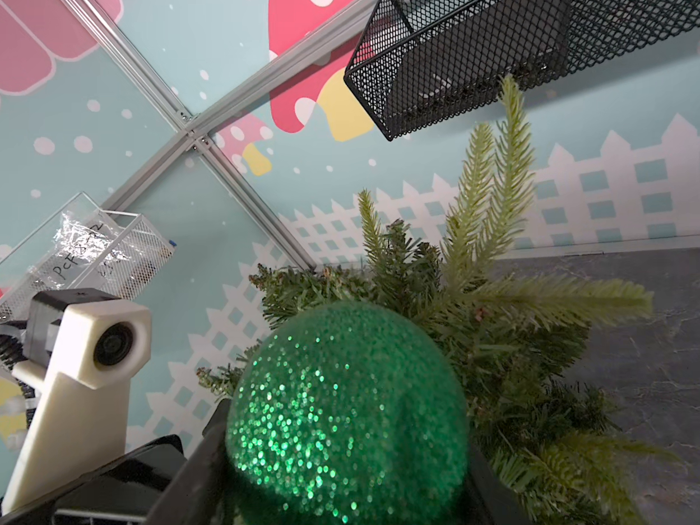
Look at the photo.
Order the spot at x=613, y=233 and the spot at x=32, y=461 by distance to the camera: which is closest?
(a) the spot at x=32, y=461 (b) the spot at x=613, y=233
(a) the spot at x=32, y=461
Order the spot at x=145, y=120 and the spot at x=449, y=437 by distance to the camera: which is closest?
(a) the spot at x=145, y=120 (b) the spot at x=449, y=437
(b) the spot at x=449, y=437
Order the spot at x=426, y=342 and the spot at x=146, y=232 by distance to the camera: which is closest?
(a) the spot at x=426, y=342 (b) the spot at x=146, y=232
(a) the spot at x=426, y=342
